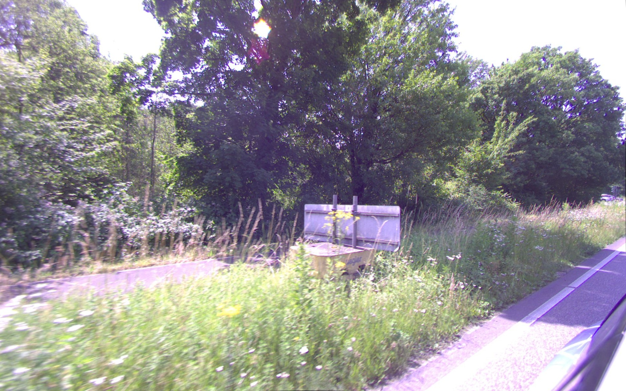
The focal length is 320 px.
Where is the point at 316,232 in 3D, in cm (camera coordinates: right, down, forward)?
(13, 68, 562)

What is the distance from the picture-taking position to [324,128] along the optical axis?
12394 mm

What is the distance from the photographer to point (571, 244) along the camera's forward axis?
8.21 m

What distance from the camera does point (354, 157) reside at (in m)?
19.0

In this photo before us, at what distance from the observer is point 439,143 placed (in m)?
15.9

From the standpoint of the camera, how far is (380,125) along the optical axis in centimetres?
1411

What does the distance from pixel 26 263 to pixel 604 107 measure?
139ft

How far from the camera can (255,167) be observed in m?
10.8

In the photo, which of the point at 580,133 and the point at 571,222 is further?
the point at 580,133

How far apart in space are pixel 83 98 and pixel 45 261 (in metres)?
3.79

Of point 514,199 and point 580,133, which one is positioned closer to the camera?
point 514,199

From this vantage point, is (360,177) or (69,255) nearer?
(69,255)

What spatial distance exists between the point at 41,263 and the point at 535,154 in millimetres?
31810

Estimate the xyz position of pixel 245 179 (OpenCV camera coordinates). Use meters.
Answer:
(-2.10, -0.40, 10.78)

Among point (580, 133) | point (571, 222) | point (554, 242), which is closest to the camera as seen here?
point (554, 242)

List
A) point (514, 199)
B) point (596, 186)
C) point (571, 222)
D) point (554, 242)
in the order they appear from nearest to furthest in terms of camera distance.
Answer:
1. point (554, 242)
2. point (571, 222)
3. point (514, 199)
4. point (596, 186)

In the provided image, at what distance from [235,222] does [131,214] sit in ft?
9.82

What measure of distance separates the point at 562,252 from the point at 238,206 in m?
9.02

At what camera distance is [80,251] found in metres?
7.47

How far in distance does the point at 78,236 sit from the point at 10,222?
4.91 feet

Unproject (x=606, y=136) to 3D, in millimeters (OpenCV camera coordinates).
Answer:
(30332, -5457, 32959)

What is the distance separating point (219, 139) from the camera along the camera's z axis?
11.3 metres

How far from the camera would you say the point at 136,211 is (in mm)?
9174
